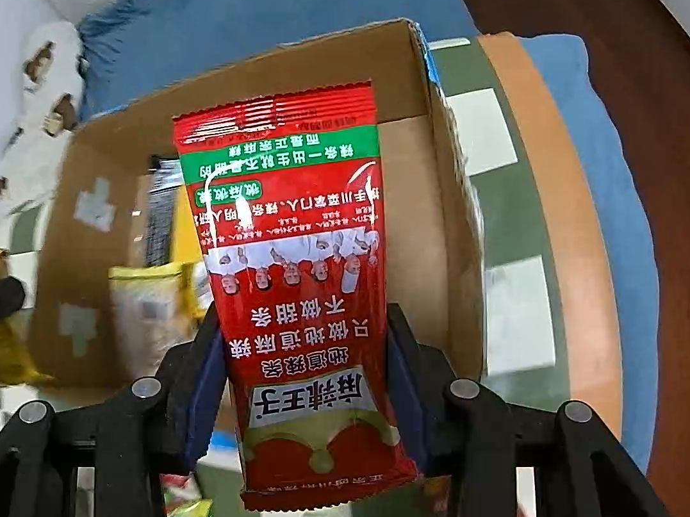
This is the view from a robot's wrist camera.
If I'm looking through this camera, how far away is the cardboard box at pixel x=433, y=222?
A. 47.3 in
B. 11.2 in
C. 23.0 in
B.
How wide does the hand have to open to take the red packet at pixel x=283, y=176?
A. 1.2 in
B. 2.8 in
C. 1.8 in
C.
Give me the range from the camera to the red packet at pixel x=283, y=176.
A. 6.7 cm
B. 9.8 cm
B.
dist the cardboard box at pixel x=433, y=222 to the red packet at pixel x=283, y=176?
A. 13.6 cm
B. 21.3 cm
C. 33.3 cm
B.
